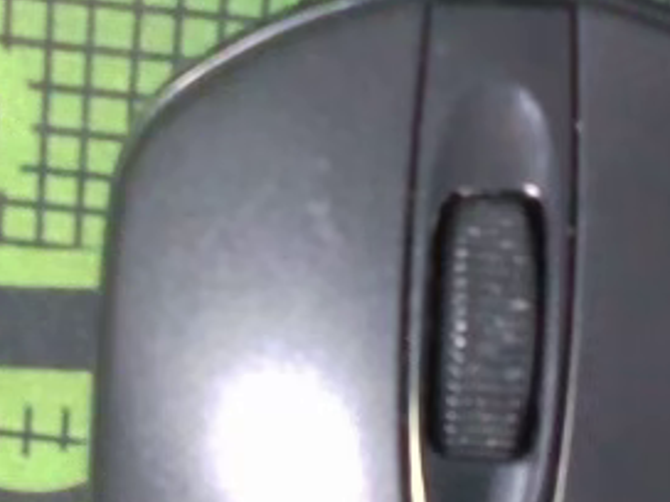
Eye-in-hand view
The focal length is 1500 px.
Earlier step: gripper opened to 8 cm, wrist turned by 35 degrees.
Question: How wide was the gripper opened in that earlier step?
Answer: 8 cm

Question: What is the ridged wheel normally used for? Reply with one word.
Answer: Scrolling

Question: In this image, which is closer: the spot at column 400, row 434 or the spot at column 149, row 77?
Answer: The spot at column 400, row 434.

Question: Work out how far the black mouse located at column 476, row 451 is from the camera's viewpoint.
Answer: 4.3 inches.

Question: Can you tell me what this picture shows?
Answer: It's a close-up of a dark computer mouse with a ridged scroll wheel, lying on a green surface with black markings.

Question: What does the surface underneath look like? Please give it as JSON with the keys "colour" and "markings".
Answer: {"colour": "green", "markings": "black grid lines and a dark band"}

